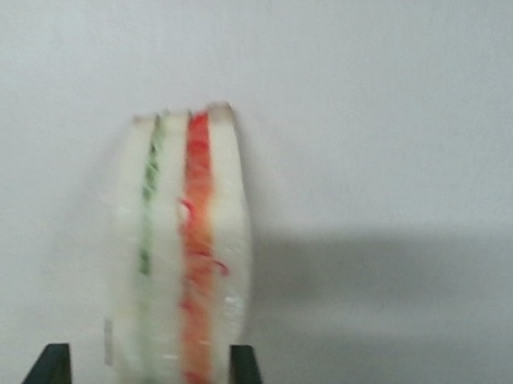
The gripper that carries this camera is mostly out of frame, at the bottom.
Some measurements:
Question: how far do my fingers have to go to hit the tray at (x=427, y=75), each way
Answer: Roughly 4.7 inches right, 3.8 inches up and 3.4 inches forward.

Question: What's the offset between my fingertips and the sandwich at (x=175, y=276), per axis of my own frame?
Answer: Looks like 0.3 inches right, 0.8 inches up and 1.1 inches forward.

